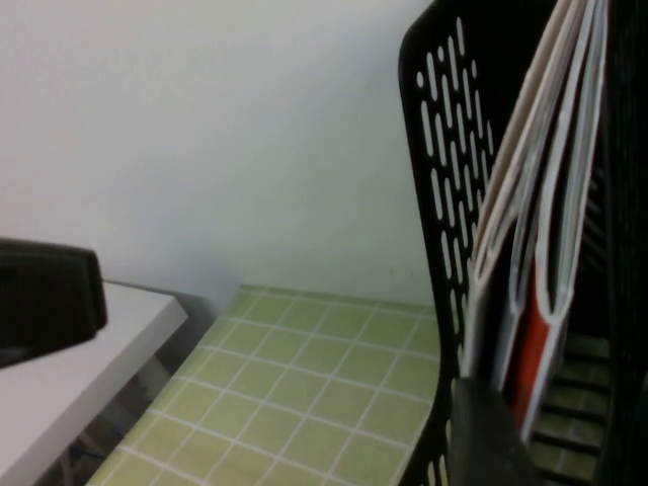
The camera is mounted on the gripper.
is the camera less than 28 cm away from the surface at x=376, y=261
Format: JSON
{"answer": false}
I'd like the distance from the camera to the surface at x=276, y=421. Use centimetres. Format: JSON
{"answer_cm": 51.0}
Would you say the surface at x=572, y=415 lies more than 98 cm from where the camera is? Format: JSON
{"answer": false}
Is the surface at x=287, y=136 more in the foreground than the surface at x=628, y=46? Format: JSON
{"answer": false}
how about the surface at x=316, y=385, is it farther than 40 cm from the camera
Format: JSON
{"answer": true}
